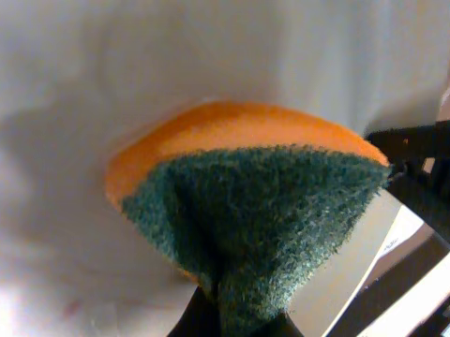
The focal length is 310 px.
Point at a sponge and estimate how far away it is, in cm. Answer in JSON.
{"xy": [244, 186], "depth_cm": 6.4}
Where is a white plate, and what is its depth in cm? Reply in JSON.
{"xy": [69, 71], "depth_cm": 5.9}
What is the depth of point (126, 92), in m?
0.066
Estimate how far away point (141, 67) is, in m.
0.066
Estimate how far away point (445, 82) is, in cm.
14.8
